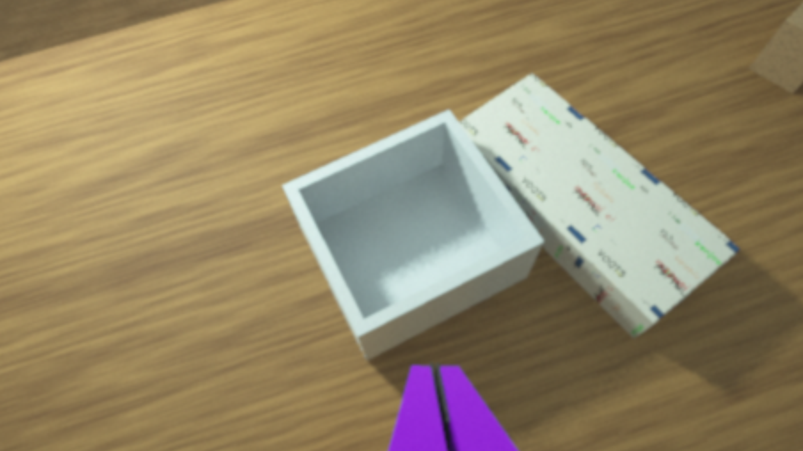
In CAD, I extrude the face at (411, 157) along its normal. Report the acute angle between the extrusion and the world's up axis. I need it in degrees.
90

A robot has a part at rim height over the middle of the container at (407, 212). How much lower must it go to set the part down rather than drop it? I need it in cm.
5

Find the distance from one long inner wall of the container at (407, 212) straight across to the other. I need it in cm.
9

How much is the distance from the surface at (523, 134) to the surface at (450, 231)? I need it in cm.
8

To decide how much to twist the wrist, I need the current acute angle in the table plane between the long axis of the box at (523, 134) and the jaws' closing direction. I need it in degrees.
53

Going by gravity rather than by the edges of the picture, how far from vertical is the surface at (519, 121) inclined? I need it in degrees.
90

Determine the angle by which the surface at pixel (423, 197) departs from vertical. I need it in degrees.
90

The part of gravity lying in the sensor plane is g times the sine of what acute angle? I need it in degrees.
26

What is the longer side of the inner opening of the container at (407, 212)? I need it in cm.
10

